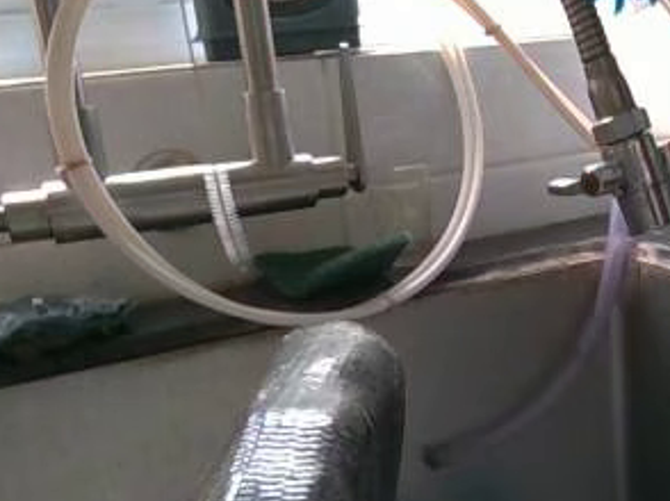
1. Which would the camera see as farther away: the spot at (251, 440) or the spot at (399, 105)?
spot at (399, 105)
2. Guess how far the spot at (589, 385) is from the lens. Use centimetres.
56.1
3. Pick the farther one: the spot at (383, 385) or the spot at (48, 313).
spot at (48, 313)
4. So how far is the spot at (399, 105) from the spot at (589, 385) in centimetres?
20.8
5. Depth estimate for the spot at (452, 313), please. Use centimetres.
53.0
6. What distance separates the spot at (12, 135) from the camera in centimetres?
49.1
